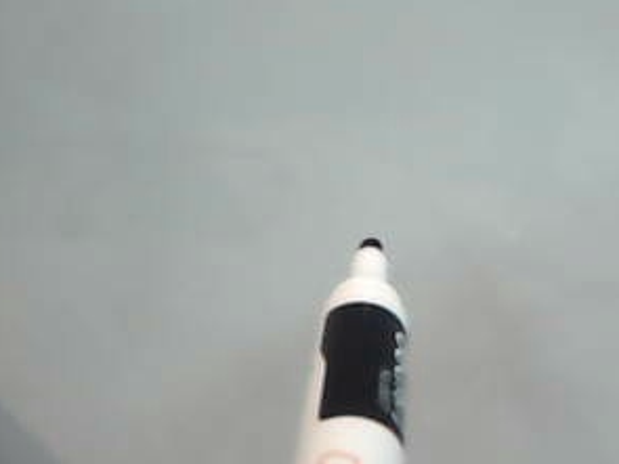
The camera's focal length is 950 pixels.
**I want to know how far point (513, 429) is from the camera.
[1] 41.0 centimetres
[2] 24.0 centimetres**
[2]

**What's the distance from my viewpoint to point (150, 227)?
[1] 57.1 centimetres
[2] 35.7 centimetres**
[2]

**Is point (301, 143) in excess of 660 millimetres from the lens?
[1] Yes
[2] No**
[2]

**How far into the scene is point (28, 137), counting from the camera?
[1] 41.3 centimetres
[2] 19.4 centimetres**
[1]

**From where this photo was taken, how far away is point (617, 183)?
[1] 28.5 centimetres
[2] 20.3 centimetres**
[2]

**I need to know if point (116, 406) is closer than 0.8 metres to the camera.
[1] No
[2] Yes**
[2]

